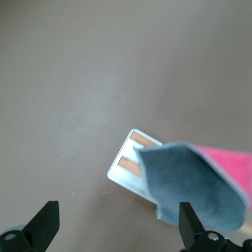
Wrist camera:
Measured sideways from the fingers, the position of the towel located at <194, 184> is 4.0 inches to the right.
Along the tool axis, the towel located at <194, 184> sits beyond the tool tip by 5.3 inches.
